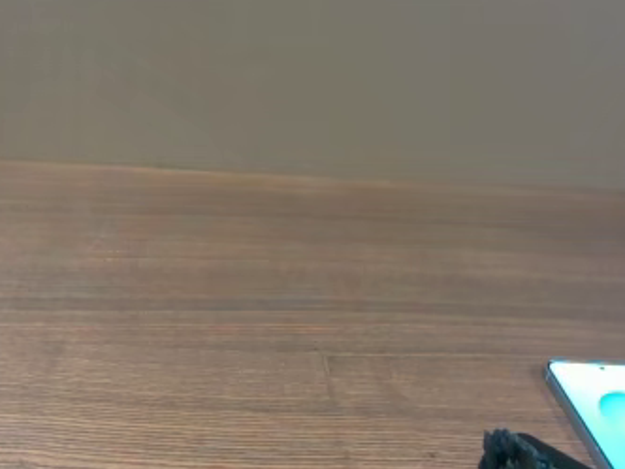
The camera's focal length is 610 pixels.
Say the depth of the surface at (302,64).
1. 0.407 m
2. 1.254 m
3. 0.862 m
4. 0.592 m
4. 0.592 m

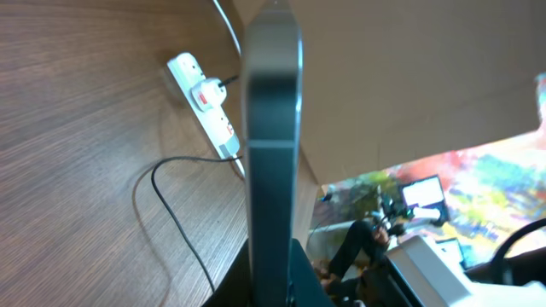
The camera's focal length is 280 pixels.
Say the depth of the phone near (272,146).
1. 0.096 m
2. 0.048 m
2. 0.048 m

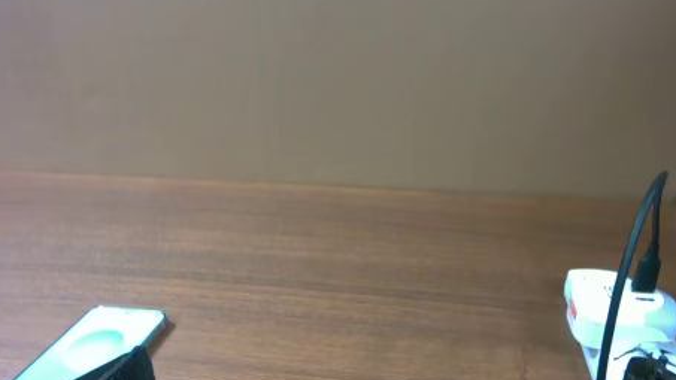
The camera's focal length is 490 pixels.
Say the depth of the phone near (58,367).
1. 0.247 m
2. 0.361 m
2. 0.361 m

